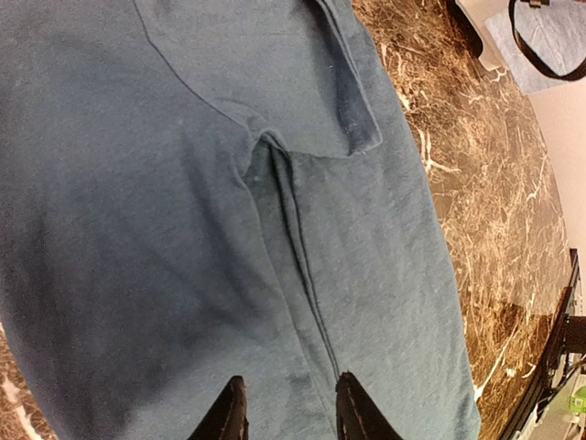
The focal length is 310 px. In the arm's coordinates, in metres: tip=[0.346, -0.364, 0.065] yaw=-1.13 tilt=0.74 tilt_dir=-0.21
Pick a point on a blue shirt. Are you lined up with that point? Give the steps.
Blue shirt: at (229, 183)
Going straight down, the gripper lands at: (250, 360)
Offset right in the picture ≈ -0.008 m
Offset up in the picture ≈ 0.076 m
Picture right, in the arm's axes = (cos(yaw), sin(yaw)) = (cos(-1.13), sin(-1.13)) = (0.427, -0.904)
Picture up, in the arm's axes = (-sin(yaw), cos(yaw)) = (0.904, 0.427)
Move = offset right × picture right + offset up × picture up = -0.008 × (0.427, -0.904) + 0.076 × (0.904, 0.427) = (0.065, 0.040) m
Goal = tip + move = (0.346, -0.364) + (0.065, 0.040) = (0.411, -0.324) m
Distance to move = √(0.065² + 0.040²) = 0.076 m
Lined up (within 0.02 m)? 0.076 ≥ 0.02, so no
